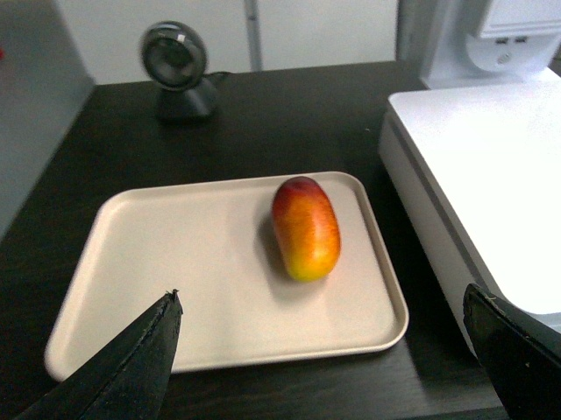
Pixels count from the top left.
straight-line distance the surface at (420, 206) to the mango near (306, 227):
4 inches.
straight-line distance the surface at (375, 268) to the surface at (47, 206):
15 inches.
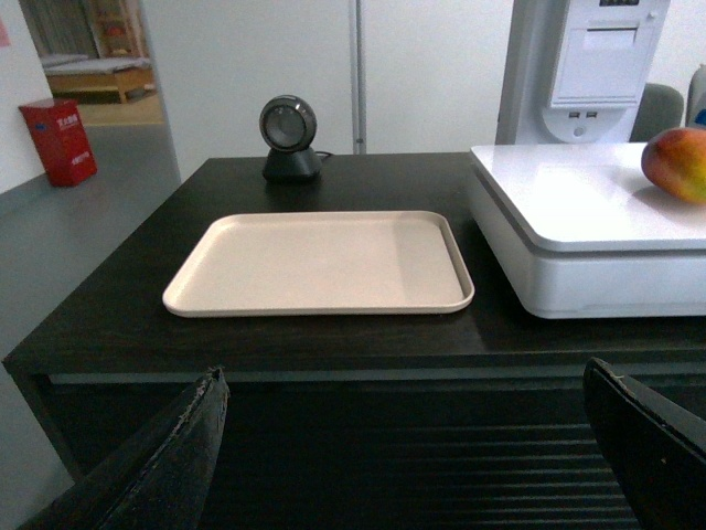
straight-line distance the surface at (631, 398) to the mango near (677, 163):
16 inches.
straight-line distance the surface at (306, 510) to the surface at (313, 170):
20 inches.
